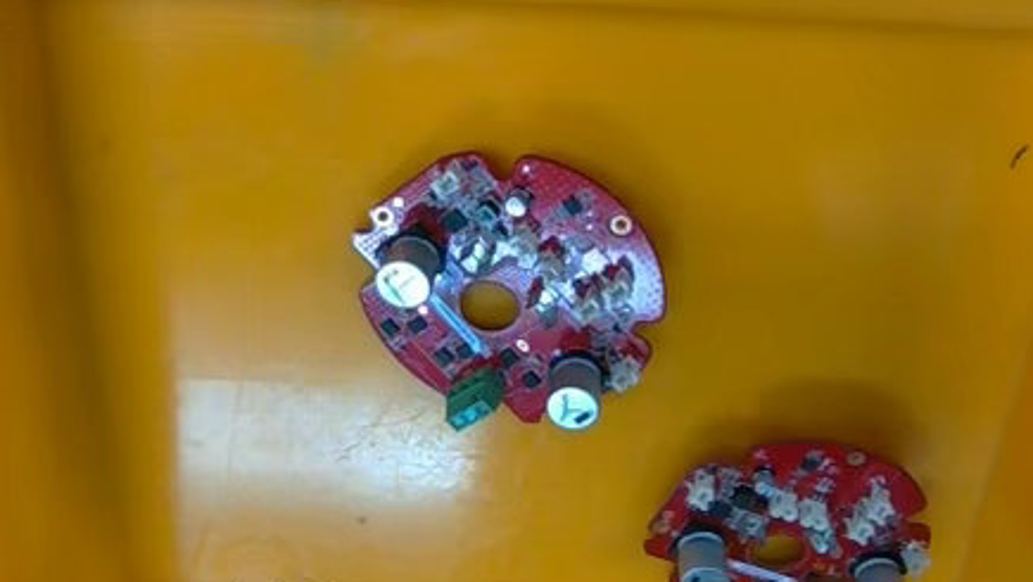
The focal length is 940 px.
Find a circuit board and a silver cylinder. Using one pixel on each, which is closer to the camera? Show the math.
Circuit board: pixel (571, 269), depth ≈ 27.2 cm
Silver cylinder: pixel (701, 564), depth ≈ 30.6 cm
Depths: 27.2 < 30.6
Answer: circuit board
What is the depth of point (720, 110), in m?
0.268
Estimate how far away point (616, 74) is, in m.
0.264
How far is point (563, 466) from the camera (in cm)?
31.4
